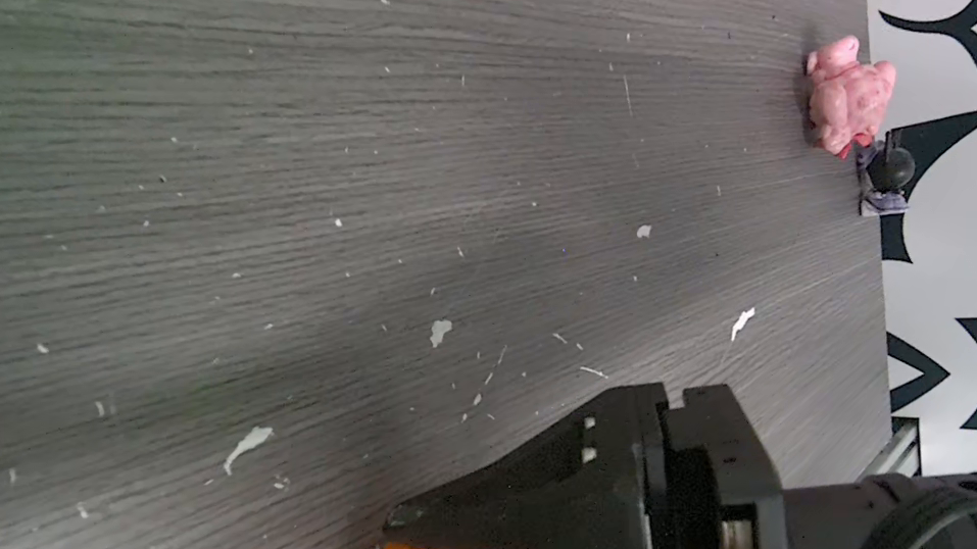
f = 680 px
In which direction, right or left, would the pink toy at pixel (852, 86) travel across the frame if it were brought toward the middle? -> left
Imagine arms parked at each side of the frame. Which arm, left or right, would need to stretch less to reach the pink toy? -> right
